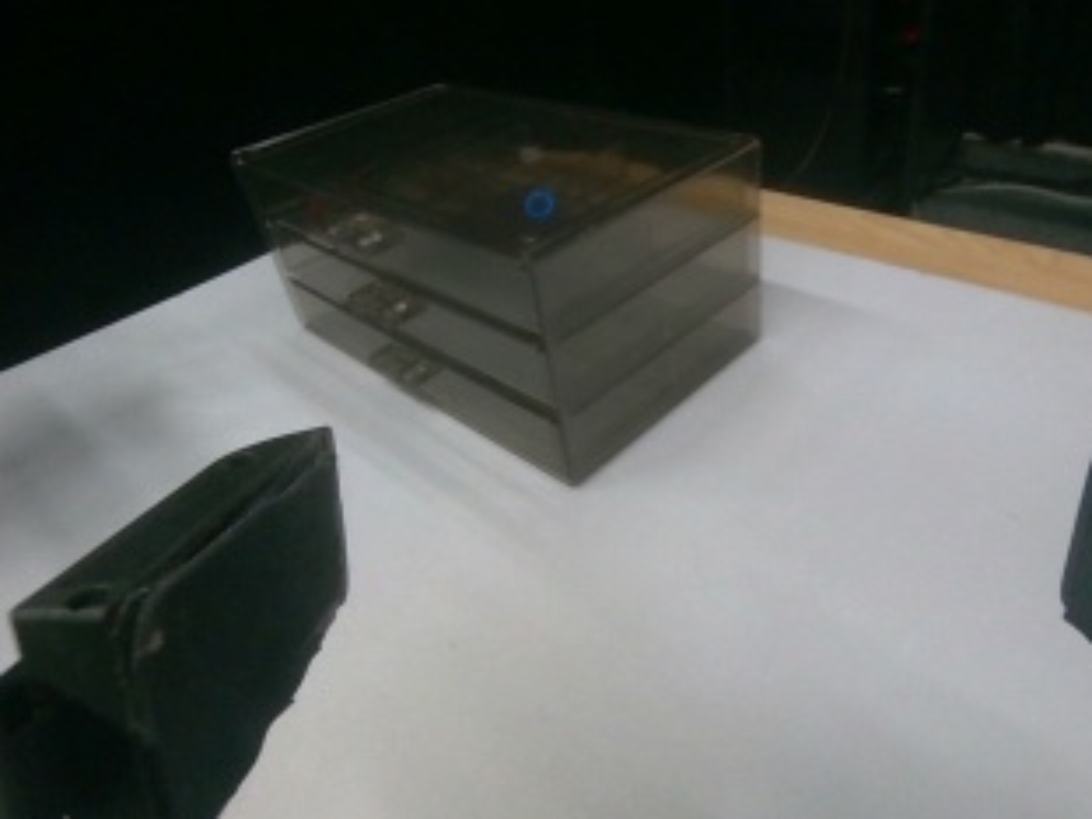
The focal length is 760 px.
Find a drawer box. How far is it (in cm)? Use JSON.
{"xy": [509, 253], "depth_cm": 25.8}
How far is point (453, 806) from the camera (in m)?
0.217
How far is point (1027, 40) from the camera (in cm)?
184.1
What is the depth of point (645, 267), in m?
0.296
